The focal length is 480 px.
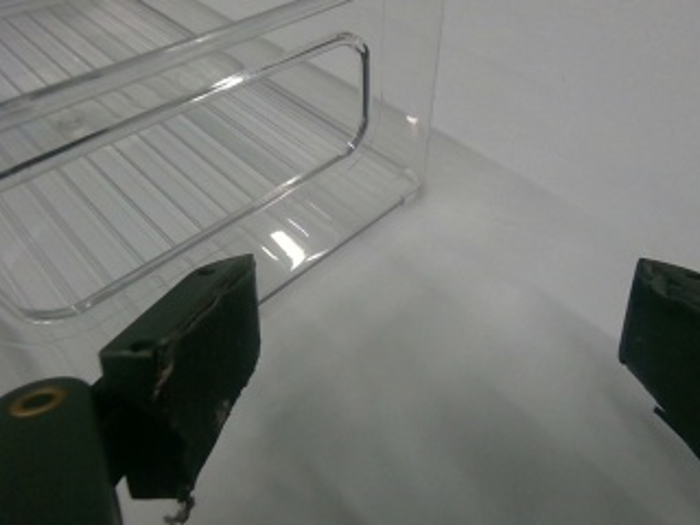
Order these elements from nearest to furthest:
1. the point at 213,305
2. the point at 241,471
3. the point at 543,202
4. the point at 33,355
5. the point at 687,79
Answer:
the point at 213,305 < the point at 241,471 < the point at 33,355 < the point at 543,202 < the point at 687,79

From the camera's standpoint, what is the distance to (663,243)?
157 millimetres

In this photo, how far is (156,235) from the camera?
167 millimetres

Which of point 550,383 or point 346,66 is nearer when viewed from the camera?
point 550,383

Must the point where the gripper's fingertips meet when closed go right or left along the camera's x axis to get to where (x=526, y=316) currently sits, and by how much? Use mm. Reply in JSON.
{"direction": "right", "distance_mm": 35}

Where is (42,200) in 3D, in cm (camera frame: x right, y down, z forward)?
(-10.8, -2.2, 17.8)

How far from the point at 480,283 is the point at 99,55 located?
8.13 inches

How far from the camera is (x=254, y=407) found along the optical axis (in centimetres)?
13.0

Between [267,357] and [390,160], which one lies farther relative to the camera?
[390,160]

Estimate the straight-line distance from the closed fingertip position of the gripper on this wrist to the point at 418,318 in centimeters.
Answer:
3.4

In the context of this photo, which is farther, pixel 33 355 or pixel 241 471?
pixel 33 355

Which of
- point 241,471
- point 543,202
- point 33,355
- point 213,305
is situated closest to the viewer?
point 213,305

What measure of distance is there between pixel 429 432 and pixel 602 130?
15.1 cm

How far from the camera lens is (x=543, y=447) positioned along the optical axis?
0.392 feet

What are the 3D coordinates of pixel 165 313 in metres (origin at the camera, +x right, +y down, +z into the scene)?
(-0.028, 0.008, 0.076)

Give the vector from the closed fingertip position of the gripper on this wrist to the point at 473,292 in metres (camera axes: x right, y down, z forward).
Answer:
(0.020, 0.003, 0.037)

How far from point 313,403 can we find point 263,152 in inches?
4.09

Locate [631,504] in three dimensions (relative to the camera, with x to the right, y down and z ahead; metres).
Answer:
(0.069, 0.059, 0.110)

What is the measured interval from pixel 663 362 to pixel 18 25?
309mm

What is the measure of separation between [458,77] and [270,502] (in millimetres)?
190

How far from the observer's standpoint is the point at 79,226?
0.170 meters

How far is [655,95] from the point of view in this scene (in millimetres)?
208

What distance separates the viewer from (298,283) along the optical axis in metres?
0.153

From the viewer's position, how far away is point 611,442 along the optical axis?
11.9 cm

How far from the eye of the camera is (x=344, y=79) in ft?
0.712

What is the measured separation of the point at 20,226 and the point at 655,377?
0.191m

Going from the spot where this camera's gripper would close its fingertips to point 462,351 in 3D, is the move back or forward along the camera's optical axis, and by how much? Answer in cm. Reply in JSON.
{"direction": "forward", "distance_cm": 2.6}
